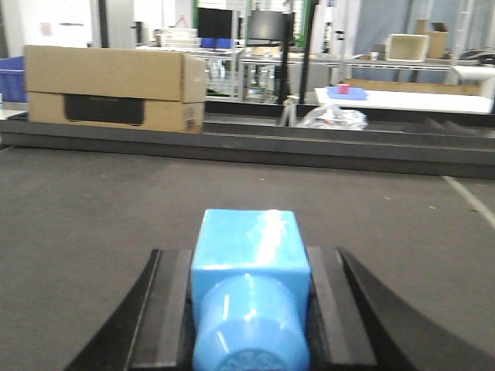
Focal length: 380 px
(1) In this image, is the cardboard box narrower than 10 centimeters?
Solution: nope
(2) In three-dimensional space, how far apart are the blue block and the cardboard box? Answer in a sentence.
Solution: I'd say 105.9 centimeters.
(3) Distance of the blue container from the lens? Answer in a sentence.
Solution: The camera is 168.7 centimeters from the blue container.
